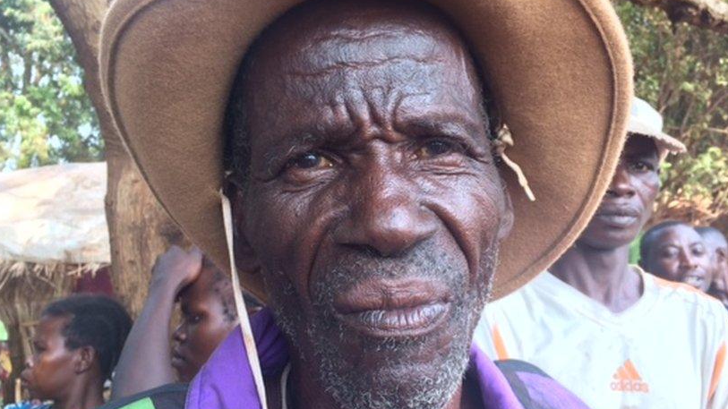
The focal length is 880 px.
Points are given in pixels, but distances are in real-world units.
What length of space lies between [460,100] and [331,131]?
254 millimetres

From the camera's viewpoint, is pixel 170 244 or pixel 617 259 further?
pixel 170 244

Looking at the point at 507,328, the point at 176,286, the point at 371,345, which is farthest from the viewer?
the point at 176,286

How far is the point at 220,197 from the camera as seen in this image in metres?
1.78

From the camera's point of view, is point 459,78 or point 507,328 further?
point 507,328

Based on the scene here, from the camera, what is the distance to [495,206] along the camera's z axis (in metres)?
1.58

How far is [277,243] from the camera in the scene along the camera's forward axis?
150 cm

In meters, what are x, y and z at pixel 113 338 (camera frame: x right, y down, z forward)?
(-1.25, 0.67, 4.38)

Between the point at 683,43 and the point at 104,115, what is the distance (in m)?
9.38

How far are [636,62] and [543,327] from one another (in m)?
9.50

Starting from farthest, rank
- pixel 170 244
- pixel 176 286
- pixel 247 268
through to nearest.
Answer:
pixel 170 244 > pixel 176 286 > pixel 247 268

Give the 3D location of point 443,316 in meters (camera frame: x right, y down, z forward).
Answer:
(0.13, 0.19, 1.45)

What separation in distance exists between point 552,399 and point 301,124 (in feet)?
2.81

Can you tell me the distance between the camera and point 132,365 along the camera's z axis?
2914mm

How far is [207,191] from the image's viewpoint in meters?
1.79

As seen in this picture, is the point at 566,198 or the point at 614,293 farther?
the point at 614,293

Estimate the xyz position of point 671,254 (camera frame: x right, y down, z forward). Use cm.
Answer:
(205, 33, 582)

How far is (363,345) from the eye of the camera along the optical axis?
141 cm

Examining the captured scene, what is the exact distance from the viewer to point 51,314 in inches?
173

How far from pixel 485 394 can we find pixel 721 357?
1249 mm

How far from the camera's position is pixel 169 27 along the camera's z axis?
1.51 m

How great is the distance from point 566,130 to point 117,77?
2.92ft

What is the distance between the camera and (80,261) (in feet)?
32.3
